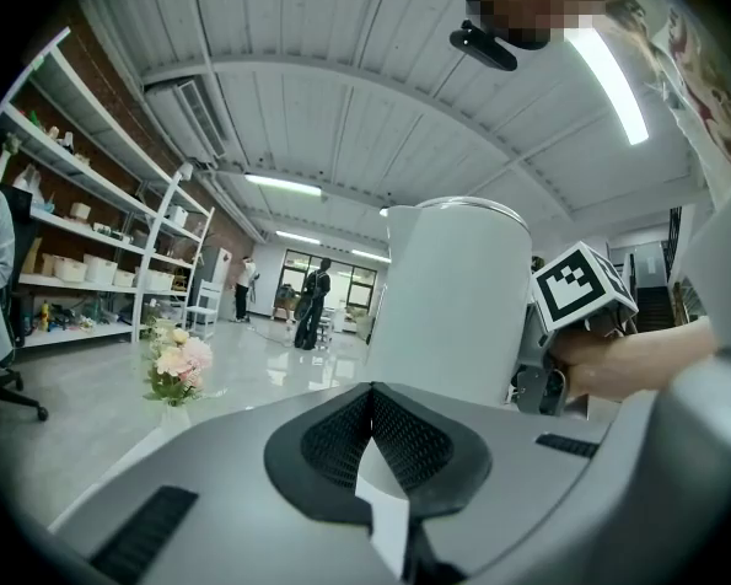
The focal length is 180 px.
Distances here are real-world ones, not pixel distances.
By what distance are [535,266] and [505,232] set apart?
333.6 cm

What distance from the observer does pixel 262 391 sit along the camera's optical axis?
163.4cm

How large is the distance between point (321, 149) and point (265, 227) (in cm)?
353.5

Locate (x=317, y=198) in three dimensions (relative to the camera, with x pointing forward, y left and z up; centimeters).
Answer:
(349.7, 98.8, 191.9)

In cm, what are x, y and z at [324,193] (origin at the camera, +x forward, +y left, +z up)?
(293.1, 70.5, 169.8)

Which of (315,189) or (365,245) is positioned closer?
(315,189)

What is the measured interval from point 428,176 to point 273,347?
378.6 centimetres

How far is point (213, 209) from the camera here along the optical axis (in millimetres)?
2433

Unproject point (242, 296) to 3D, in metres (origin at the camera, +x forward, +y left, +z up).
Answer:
(4.048, 2.967, -0.111)

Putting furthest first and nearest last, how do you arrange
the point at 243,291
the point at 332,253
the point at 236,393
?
the point at 332,253
the point at 243,291
the point at 236,393

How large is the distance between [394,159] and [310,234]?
129.43 inches

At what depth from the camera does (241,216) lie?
392.3 cm

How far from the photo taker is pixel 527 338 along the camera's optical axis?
0.148 meters

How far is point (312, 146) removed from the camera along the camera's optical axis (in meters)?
2.134

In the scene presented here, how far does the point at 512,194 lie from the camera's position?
211.7 cm

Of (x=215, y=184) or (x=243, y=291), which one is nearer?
(x=215, y=184)

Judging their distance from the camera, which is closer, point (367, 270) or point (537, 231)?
point (537, 231)

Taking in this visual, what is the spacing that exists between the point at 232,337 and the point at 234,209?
2.821 m

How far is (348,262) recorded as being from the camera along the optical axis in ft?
16.141

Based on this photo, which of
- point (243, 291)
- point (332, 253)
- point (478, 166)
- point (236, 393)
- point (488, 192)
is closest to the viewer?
point (236, 393)

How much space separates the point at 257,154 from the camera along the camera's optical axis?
2.296 m

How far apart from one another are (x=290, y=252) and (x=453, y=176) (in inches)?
170.81

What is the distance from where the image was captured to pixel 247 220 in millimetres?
4202
